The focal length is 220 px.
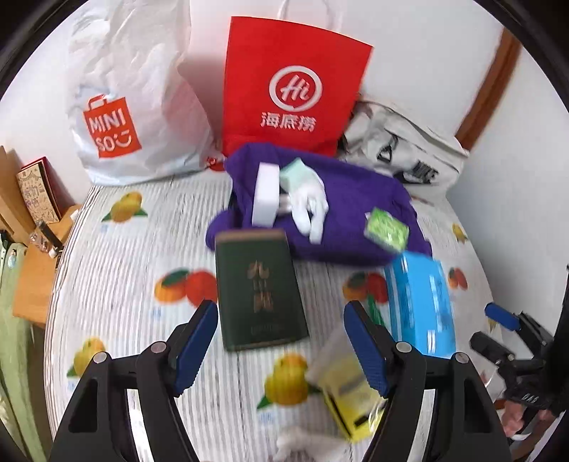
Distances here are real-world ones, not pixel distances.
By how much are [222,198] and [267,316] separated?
0.710ft

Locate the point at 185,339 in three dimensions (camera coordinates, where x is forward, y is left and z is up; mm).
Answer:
(77, 39, -37)

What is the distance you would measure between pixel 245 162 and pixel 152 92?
0.195 meters

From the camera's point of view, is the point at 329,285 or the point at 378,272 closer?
the point at 329,285

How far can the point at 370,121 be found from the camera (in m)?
0.352

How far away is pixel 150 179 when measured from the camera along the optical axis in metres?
0.313

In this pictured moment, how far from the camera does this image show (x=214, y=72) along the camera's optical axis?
1.022 ft

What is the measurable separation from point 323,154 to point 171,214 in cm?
30.7

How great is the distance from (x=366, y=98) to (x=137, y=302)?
50.7 cm

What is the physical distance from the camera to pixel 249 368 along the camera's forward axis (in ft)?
0.699

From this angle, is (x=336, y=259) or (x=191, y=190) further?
(x=191, y=190)

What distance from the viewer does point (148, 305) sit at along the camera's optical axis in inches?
8.81

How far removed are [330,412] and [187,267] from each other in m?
0.251

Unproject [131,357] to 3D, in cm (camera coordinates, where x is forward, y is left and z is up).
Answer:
(6.6, 6.2, -4.6)

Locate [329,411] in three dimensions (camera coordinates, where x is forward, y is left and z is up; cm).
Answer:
(19.5, -5.6, -19.0)

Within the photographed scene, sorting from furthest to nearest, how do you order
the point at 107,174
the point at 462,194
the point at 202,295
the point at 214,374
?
the point at 462,194 > the point at 107,174 > the point at 202,295 > the point at 214,374

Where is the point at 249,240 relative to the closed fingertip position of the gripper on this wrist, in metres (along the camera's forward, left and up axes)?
(0.096, 0.033, 0.042)

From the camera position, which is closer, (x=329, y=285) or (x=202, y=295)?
(x=202, y=295)

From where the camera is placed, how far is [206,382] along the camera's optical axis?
19.4cm

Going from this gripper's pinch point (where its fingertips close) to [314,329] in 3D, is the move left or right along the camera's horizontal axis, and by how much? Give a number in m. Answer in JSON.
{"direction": "right", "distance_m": 0.041}

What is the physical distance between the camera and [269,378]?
211mm

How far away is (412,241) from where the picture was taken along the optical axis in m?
0.340

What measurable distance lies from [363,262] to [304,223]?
104mm

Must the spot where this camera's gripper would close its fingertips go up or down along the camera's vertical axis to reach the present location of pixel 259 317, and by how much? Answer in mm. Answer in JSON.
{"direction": "down", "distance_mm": 28}

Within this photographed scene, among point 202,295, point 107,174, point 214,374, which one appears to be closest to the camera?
point 214,374

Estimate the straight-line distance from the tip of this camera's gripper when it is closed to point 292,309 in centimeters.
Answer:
7.1

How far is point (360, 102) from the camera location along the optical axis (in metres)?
0.346
